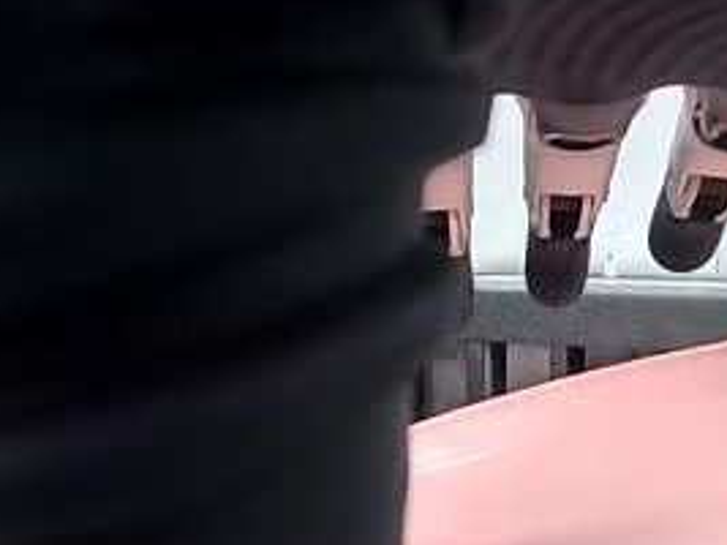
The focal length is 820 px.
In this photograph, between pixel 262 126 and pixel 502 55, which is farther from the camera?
pixel 502 55

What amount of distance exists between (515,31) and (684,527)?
0.15 m

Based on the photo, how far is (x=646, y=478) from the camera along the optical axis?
0.21m

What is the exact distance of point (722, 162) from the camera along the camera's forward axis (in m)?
0.14

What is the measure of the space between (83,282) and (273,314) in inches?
0.44

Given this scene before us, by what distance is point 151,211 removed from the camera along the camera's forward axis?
4.7 cm

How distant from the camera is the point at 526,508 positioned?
22.0cm

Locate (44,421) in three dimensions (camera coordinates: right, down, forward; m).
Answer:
(-0.018, 0.009, 0.049)

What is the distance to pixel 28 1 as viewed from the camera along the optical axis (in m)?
0.05

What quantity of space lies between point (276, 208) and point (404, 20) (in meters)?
0.01

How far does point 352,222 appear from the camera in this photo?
55 millimetres

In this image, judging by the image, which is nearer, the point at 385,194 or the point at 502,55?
the point at 385,194

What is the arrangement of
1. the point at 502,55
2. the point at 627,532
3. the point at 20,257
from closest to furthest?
the point at 20,257, the point at 502,55, the point at 627,532

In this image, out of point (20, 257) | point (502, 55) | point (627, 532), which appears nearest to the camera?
point (20, 257)

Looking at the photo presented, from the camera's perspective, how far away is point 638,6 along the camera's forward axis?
82 millimetres

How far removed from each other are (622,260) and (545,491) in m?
0.15

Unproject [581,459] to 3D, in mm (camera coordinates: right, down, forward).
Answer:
(63, 54, 230)

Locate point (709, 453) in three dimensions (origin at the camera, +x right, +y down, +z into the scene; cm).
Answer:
(9.0, 4.7, 20.6)

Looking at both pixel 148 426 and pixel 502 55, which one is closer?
pixel 148 426

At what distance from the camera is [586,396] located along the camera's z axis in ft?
0.81

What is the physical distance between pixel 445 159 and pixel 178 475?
0.03 meters

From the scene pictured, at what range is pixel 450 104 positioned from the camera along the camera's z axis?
0.199 feet
